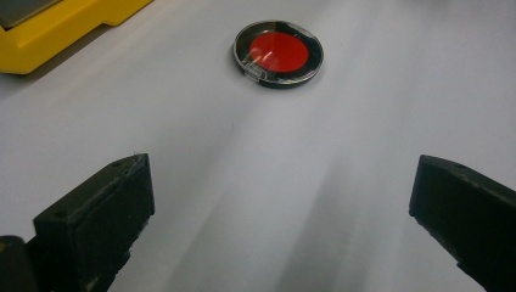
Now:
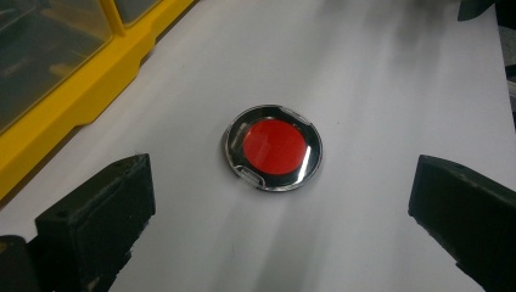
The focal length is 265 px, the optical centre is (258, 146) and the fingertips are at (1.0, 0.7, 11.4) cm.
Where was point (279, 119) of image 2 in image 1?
[284, 32]
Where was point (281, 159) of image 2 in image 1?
[284, 61]
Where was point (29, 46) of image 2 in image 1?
out of view
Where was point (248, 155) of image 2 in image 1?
[254, 55]
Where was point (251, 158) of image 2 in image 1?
[256, 58]
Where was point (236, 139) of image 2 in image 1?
[244, 42]
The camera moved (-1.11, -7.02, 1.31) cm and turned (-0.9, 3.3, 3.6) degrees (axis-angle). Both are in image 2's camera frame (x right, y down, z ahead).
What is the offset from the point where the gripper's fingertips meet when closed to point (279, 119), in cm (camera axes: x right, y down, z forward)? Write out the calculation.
In image 1: (284, 32)
Lens distortion: small
Without the rotation = (284, 32) rotated by (0.9, -3.3, -3.6) degrees = (261, 26)
Shift in y = 26 - 119 = -93 px
Pixels from centre = 26 - 146 = -120 px
Depth = (focal length * move down - pixels from centre * move ahead) / shift = (265 * (-7.02) - (-120) * 1.31) / (-93) = (-1860.3 - (-157.2)) / (-93) = -1703.1 / (-93) = 18.3 cm
Right of the camera = (x - centre x) * depth / focal length = (279 - 258) * 18.3 / 265 = 1.5 cm
Down from the camera = (y - centre y) * depth / focal length = (119 - 146) * 18.3 / 265 = -1.9 cm
From the fingertips = (right, down, depth) - fingertips = (1.5, -1.9, 18.3) - (1.0, 0.7, 11.4) = (0.5, -2.6, 6.9) cm
Between the fingers? no
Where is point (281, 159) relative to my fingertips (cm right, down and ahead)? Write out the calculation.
In image 1: (284, 61)
Lens distortion: small
Without the rotation = (284, 61) rotated by (0.9, -3.3, -3.6) degrees = (263, 56)
Shift in y = 56 - 159 = -103 px
Pixels from centre = 56 - 146 = -90 px
Depth = (focal length * move down - pixels from centre * move ahead) / shift = (265 * (-7.02) - (-90) * 1.31) / (-103) = (-1860.3 - (-117.9)) / (-103) = -1742.4 / (-103) = 16.9 cm
Right of the camera = (x - centre x) * depth / focal length = (281 - 258) * 16.9 / 265 = 1.5 cm
Down from the camera = (y - centre y) * depth / focal length = (159 - 146) * 16.9 / 265 = 0.8 cm
From the fingertips = (right, down, depth) - fingertips = (1.5, 0.8, 16.9) - (1.0, 0.7, 11.4) = (0.5, 0.1, 5.5) cm
Between the fingers? no
